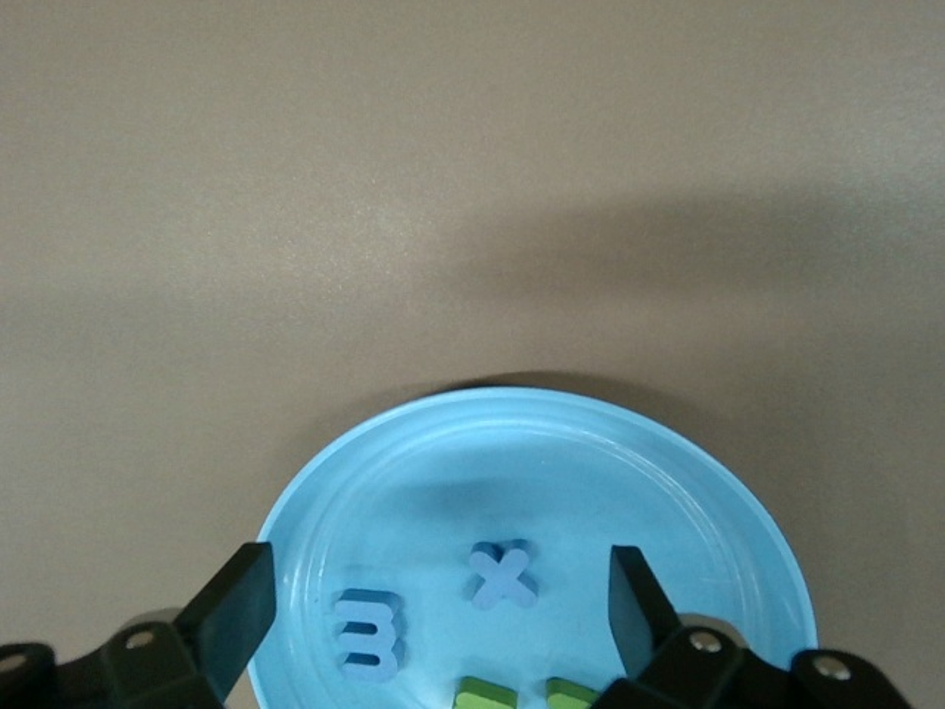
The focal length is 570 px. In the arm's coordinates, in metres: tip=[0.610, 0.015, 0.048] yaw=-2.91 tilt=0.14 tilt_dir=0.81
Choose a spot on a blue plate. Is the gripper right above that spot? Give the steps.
Blue plate: at (569, 473)
Spot straight below the gripper: (465, 506)
Gap right in the image ≈ 0.038 m
Gap up in the image ≈ 0.014 m
Image right, in the arm's axes = (cos(yaw), sin(yaw)) = (cos(-2.91), sin(-2.91)) = (-0.973, -0.230)
Image up, in the arm's axes = (-sin(yaw), cos(yaw)) = (0.230, -0.973)
Move = gap right × image right + gap up × image up = 0.038 × (-0.973, -0.230) + 0.014 × (0.230, -0.973) = (-0.034, -0.022) m
Target = tip + move = (0.610, 0.015) + (-0.034, -0.022) = (0.576, -0.007) m
Length of the move = √((-0.034)² + (-0.022)²) = 0.040 m
Lined up (within 0.02 m)? 0.040 ≥ 0.02, so no
